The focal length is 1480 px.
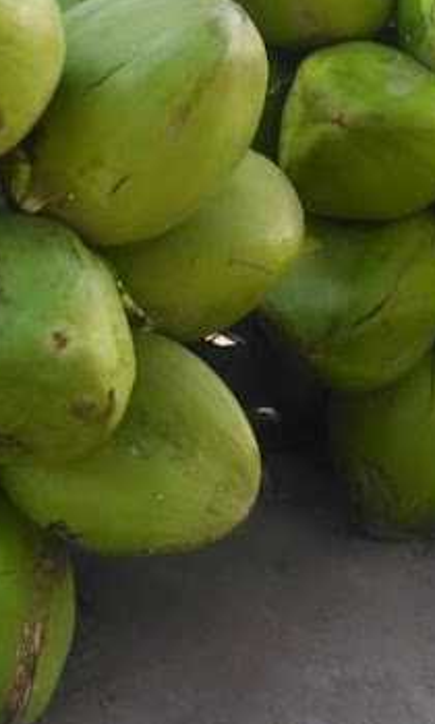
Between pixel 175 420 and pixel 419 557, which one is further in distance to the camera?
pixel 419 557

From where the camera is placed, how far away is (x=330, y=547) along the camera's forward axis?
2317 mm

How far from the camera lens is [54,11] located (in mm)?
1496

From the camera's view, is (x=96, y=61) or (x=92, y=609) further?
(x=92, y=609)

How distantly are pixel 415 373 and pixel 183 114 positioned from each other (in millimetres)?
772

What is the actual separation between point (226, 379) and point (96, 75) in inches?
44.8

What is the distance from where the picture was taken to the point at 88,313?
149cm

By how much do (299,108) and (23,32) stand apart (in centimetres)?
63

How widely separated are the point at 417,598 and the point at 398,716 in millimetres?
280

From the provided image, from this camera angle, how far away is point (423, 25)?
78.6 inches

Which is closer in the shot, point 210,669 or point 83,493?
point 83,493

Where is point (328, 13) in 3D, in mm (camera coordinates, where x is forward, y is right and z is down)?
(2034, 155, -487)

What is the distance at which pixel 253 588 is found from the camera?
2.20 m

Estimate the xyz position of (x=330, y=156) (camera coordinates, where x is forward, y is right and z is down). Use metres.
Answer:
(1.96, 0.15, -0.27)

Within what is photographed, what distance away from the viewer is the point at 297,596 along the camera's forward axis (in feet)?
7.20

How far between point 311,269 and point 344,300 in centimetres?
8

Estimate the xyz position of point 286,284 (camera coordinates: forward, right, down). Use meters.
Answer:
(2.10, 0.10, -0.11)

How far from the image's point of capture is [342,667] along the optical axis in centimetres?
206

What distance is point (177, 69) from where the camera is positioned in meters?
1.54

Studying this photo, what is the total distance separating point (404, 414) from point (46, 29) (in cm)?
94

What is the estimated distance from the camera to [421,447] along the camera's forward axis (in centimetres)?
219

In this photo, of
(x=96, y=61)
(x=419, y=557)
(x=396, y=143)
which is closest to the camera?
(x=96, y=61)

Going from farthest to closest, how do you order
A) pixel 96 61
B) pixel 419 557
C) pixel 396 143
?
pixel 419 557 > pixel 396 143 > pixel 96 61
